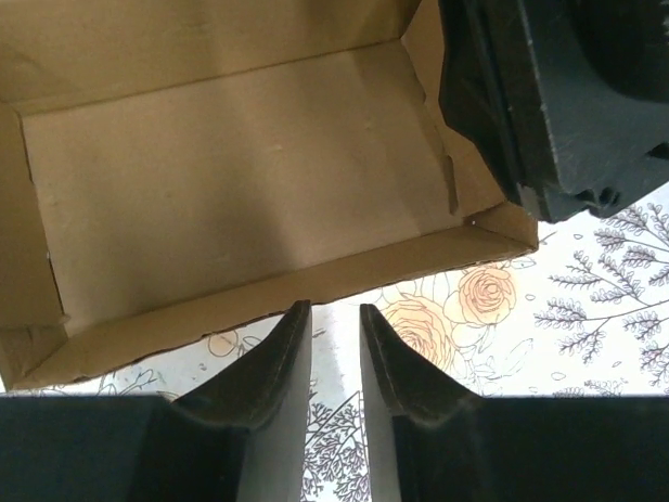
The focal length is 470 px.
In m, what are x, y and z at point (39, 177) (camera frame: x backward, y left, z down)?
(-0.188, 0.118, -0.030)

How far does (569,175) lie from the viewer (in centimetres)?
9.2

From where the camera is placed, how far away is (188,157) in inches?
7.75

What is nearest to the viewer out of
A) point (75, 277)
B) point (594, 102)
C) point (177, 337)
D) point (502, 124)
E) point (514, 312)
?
point (594, 102)

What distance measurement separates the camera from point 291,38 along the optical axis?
7.63 inches

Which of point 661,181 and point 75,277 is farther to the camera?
point 75,277

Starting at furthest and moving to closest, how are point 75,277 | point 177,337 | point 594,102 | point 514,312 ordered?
point 514,312 → point 75,277 → point 177,337 → point 594,102

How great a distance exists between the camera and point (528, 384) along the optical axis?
201mm

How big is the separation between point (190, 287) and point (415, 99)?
0.423ft

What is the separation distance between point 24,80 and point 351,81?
0.13 meters

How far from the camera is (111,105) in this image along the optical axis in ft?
0.64

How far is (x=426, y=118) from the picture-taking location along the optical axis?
0.21m

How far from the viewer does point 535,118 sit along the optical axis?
8.8 cm

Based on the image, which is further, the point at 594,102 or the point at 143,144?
the point at 143,144

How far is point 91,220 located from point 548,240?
197 mm

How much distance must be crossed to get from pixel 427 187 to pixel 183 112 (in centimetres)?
11.0

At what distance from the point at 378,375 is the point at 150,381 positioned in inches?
5.00

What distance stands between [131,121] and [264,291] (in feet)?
0.30

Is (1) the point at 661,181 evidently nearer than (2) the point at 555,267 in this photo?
Yes

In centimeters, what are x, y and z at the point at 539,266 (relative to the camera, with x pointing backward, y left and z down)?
(-20.9, -9.3, 0.7)

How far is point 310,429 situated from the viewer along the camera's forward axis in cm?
18.9

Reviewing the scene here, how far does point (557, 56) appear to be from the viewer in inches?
3.17

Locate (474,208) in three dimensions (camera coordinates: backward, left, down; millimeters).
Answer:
(-197, -60, -18)
